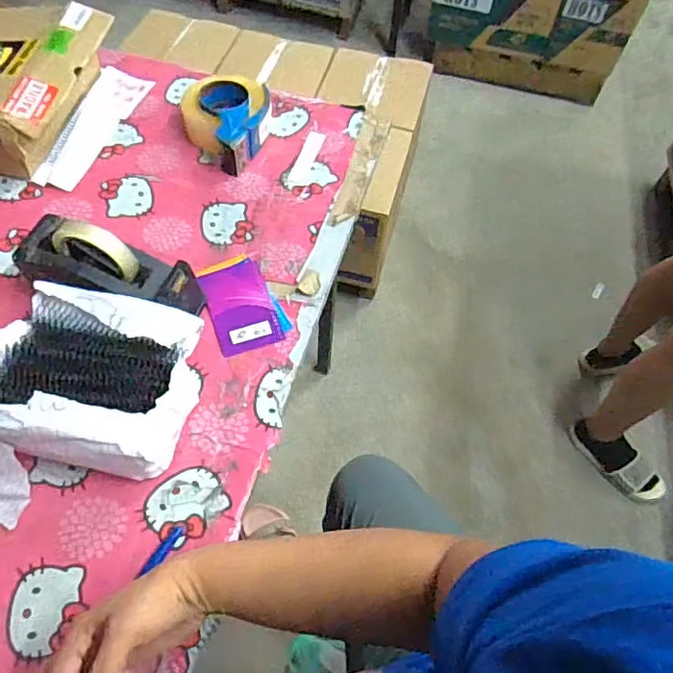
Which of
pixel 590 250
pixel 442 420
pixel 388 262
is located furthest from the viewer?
pixel 590 250

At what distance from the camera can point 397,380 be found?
4.802 ft

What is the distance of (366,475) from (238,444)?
200 mm

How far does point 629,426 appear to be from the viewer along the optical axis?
1.332 meters

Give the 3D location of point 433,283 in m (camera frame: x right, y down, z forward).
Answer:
(0.277, -0.153, 1.587)

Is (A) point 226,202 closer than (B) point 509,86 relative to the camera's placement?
Yes

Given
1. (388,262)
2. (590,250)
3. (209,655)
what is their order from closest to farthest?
(209,655) → (388,262) → (590,250)

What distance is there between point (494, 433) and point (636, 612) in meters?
1.248

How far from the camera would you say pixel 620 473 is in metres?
1.361

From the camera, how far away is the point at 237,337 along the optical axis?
698 millimetres

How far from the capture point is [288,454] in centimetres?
136.2

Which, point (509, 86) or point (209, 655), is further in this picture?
point (509, 86)

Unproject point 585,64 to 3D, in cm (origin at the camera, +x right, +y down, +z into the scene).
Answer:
(81.7, -89.0, 179.7)

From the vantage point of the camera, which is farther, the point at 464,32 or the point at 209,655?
the point at 464,32

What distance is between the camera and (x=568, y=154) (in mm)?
1882

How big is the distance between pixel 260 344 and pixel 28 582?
13.51 inches

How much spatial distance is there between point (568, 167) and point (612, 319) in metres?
0.704

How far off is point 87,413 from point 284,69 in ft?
4.229

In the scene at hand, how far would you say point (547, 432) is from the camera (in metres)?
1.418

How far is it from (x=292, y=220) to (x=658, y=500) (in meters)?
1.139

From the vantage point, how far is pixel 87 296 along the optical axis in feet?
2.039

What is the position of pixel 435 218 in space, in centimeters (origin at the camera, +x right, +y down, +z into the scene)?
(33.0, -39.4, 184.5)

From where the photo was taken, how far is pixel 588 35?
1.743 m
